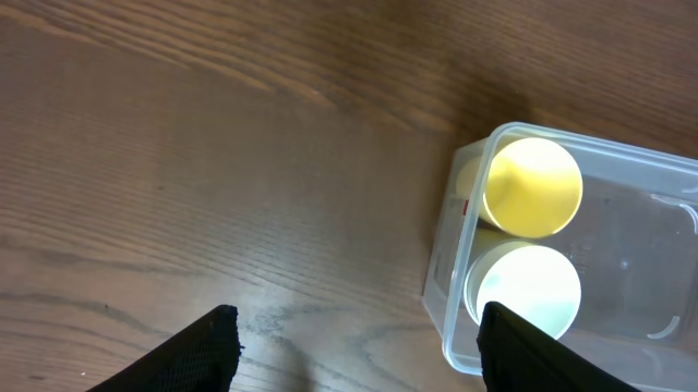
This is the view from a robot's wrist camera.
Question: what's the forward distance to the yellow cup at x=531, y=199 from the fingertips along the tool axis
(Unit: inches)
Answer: approx. 8 in

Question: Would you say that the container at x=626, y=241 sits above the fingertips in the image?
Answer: yes

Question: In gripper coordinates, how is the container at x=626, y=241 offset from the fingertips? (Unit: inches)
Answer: right: 11 in, then down: 5 in, then forward: 9 in

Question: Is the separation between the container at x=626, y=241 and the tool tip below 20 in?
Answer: yes

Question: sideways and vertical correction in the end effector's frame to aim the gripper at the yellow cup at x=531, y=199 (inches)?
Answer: right: 6 in, then down: 3 in

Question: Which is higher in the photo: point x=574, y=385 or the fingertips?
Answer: the fingertips

